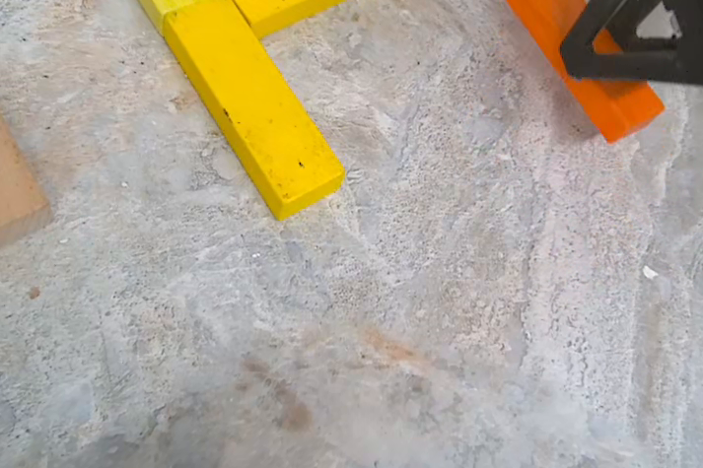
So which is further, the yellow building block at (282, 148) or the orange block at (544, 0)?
the orange block
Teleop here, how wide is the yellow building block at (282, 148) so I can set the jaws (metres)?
0.031 m
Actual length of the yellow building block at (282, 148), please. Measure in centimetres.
9.2 cm
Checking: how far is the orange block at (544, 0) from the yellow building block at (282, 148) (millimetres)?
153 mm
